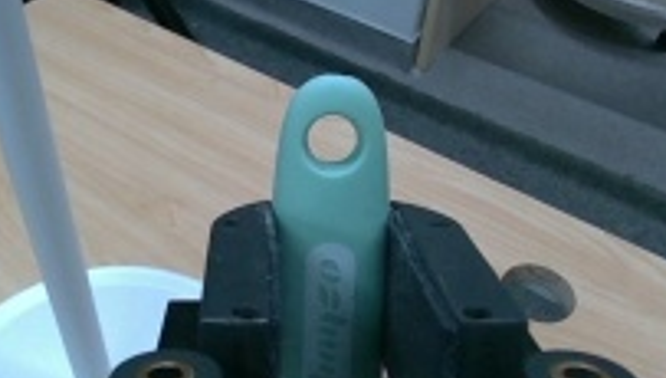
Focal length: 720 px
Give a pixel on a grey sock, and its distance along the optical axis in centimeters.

no grey sock in view

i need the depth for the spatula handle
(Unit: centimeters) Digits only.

9.9

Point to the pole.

(4,96)

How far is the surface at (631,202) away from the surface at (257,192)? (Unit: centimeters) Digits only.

112.1

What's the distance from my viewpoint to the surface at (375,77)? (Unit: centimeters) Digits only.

166.2

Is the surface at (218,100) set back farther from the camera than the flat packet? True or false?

not in this picture

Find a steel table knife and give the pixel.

not in frame

